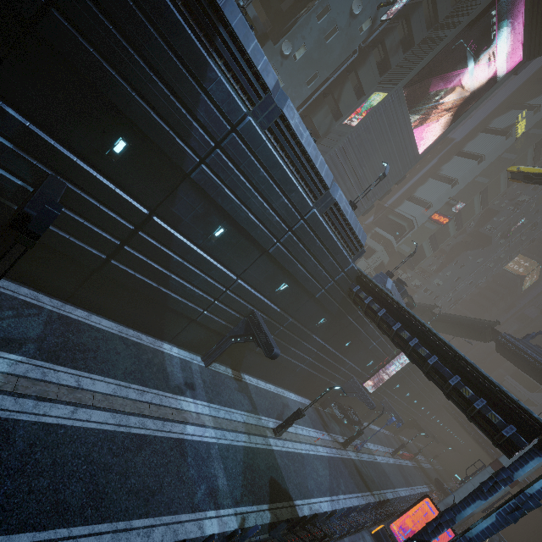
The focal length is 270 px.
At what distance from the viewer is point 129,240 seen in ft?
40.1

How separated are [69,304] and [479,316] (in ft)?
316

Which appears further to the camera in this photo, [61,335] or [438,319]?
[438,319]

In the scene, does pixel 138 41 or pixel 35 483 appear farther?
pixel 138 41

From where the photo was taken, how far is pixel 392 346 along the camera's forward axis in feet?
97.1

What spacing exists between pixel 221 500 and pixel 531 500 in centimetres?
1242

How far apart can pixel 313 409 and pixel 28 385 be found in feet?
81.1

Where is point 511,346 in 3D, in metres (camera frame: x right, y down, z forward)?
(28.76, 9.05, 32.34)

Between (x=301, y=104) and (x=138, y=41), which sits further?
(x=301, y=104)

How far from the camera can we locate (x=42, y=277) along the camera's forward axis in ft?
38.7

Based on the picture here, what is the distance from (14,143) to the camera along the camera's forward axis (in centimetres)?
915

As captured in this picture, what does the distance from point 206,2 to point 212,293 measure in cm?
1240

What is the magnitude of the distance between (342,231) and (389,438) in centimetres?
4337

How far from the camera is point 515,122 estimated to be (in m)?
48.1

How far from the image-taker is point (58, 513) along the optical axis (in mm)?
7285

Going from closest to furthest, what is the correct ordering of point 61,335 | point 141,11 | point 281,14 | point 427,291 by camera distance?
point 141,11
point 61,335
point 281,14
point 427,291

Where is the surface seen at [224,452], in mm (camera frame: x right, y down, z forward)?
(-2326, 9154, 13656)

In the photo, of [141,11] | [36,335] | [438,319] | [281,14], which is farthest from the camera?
[438,319]

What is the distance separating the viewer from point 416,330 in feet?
52.7

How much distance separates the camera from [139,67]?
362 inches

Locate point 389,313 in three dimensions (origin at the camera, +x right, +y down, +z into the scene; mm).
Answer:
(7908, 2863, 18141)

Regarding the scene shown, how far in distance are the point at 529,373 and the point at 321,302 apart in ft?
105

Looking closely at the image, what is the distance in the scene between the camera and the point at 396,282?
30359 millimetres
